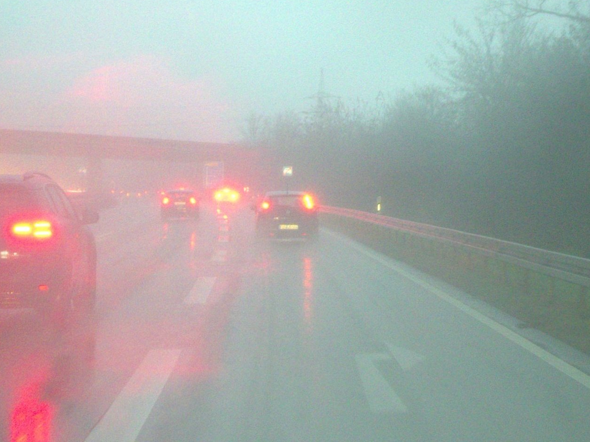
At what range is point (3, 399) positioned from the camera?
15.3m

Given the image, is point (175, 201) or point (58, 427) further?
point (175, 201)

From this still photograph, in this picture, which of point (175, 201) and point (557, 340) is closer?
point (557, 340)

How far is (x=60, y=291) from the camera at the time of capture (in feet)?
50.9

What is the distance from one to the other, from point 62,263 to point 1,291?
63 centimetres

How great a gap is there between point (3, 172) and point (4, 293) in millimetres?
1155

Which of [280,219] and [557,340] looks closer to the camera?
[557,340]

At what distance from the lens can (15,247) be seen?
15.4m

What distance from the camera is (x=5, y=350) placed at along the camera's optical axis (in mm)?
15296

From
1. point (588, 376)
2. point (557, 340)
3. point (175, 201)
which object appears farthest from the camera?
point (175, 201)

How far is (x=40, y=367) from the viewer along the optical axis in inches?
602

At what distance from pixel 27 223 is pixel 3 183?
0.45 meters

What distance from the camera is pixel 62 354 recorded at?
15376 mm

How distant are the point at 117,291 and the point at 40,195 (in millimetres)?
1183

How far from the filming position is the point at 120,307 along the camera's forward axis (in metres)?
15.6

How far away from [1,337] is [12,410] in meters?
0.70

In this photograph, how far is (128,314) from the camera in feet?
51.1

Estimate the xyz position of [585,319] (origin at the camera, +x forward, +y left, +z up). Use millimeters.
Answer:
(18757, -3412, -1148)

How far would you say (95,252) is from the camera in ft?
51.1

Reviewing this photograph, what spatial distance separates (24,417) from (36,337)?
0.77 meters

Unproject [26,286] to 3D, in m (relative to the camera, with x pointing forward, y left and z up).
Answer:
(15.39, 2.56, -0.62)

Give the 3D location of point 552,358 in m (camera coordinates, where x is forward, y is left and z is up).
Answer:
(14.45, -2.33, -1.23)

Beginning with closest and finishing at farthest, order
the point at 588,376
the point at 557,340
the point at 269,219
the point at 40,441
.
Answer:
1. the point at 588,376
2. the point at 40,441
3. the point at 557,340
4. the point at 269,219
